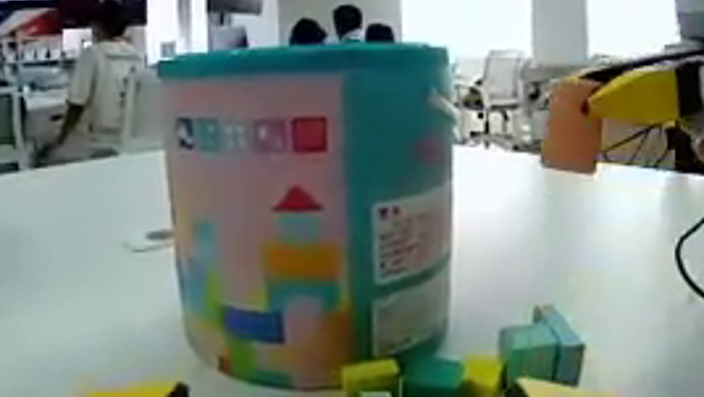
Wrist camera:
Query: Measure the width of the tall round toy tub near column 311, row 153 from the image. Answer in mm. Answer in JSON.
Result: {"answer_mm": 171}
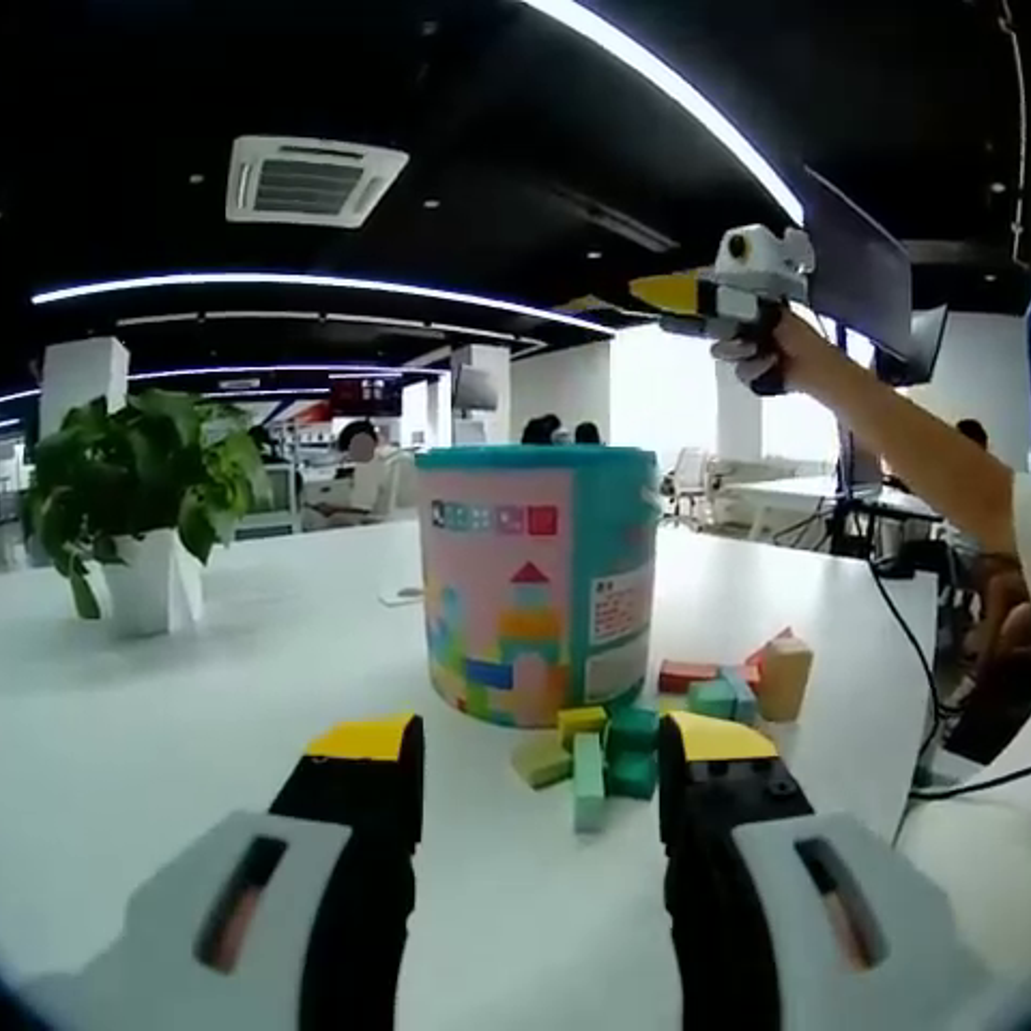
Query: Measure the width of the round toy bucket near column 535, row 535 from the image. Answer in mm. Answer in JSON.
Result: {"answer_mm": 170}
